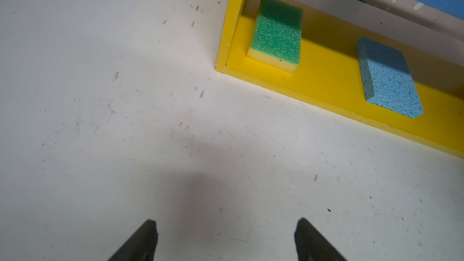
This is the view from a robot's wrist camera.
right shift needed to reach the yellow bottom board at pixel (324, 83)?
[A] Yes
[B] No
[A]
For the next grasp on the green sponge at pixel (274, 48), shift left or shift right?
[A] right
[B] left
[A]
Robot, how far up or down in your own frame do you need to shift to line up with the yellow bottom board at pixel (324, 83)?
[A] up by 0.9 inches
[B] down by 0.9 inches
[A]
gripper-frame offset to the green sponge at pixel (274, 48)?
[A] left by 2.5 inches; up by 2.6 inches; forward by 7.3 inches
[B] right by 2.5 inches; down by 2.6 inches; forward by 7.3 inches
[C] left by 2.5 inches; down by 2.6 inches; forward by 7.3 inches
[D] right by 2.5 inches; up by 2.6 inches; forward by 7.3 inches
[D]
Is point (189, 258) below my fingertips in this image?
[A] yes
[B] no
[A]
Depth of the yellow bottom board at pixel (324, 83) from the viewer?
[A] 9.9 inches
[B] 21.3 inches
[A]
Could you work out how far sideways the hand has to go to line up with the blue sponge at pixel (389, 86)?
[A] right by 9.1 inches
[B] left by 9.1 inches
[A]
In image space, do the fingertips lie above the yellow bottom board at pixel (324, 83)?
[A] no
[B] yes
[A]
